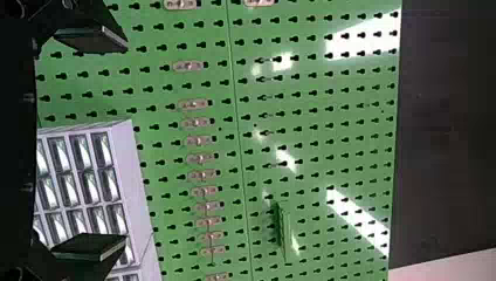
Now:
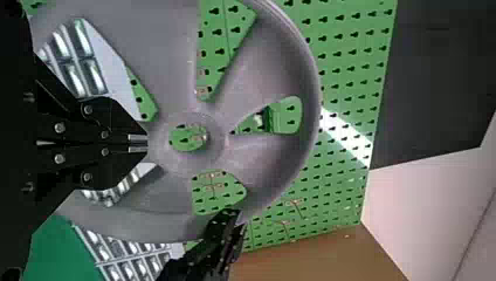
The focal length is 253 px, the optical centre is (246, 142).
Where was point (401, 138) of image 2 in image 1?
[419, 221]
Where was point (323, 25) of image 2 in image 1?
[330, 117]
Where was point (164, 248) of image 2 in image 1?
out of view
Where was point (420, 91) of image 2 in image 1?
[431, 174]
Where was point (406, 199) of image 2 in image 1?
out of view
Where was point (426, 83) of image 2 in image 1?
[436, 166]
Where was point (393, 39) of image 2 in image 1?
[398, 126]
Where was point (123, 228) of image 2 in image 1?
out of view
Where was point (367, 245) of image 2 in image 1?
out of view
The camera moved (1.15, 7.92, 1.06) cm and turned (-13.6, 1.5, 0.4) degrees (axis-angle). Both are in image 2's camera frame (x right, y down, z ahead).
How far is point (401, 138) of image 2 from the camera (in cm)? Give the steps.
Match in image 1: (419, 221)
Lens distortion: small
Without the rotation = (419, 221) rotated by (13.6, -1.5, -0.4) degrees = (403, 157)
Disparity in y = 157 - 138 = 19 px
Pixels from centre = 157 - 142 = 15 px
Depth = (focal length * move down - pixels from centre * move ahead) / disparity = (253 * 7.92 - 15 * 1.06) / 19 = (2003.76 - 15.9) / 19 = 1987.86 / 19 = 104.6 cm
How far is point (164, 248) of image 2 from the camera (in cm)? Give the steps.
Match in image 1: out of view, so can't triangulate
Depth by eye ≈ 79.6 cm
